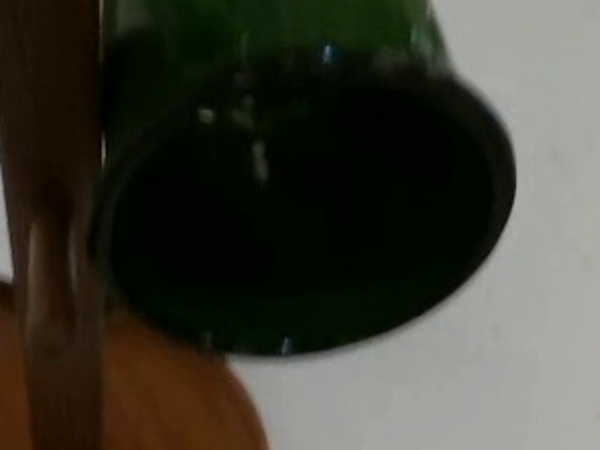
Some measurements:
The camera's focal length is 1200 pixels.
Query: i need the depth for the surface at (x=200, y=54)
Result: 22.8 centimeters
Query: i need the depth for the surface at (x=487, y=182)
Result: 25.7 centimeters
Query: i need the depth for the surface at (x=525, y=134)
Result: 58.1 centimeters
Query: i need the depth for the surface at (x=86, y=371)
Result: 35.2 centimeters
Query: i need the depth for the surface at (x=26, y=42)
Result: 23.8 centimeters
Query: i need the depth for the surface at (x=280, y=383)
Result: 48.9 centimeters
